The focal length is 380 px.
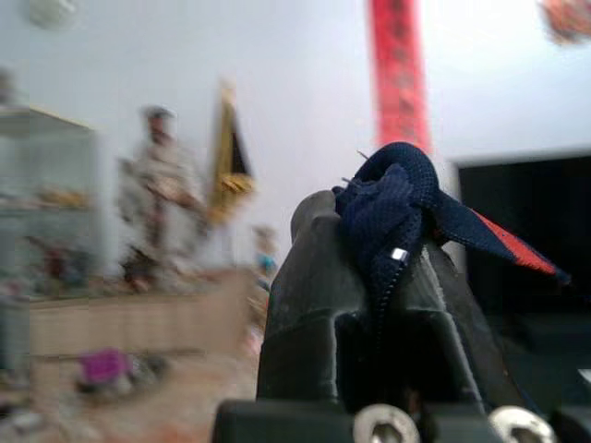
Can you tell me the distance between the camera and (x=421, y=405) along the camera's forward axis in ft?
0.229

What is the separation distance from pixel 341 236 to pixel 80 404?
3.331 feet

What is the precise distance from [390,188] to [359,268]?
0.015m

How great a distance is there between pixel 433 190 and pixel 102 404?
3.224 feet

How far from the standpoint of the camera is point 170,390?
0.867m

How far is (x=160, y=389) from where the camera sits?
2.873 ft

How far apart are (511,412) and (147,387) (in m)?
0.995

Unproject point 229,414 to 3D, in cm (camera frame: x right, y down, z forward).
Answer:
(-0.9, 2.8, 5.2)

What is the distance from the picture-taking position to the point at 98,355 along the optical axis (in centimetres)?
88.2

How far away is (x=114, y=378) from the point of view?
84.7cm

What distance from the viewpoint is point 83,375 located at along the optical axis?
0.864 m

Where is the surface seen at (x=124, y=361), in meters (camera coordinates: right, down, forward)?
(-0.400, 0.355, 0.888)

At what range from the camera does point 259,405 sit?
0.178ft

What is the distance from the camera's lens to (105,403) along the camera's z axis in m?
0.829

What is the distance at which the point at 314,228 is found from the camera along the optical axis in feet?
0.224

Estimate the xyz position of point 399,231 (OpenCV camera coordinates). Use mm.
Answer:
(19, 3, 64)
